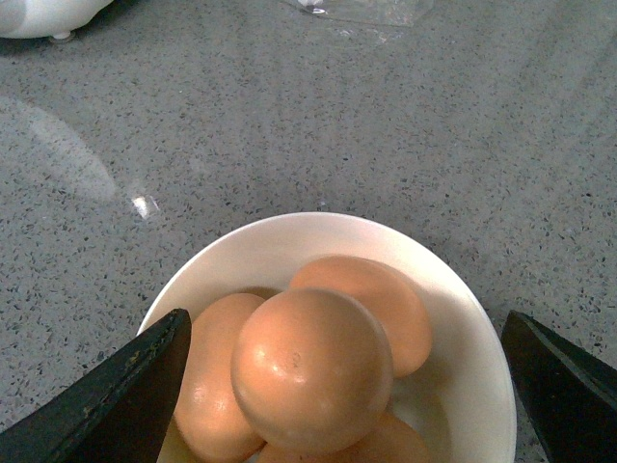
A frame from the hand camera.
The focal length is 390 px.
Query: Give me the signed offset of the egg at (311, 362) from the camera along each of the axes x forward, y left, z up, in metres.
Result: (0.084, -0.001, -0.028)
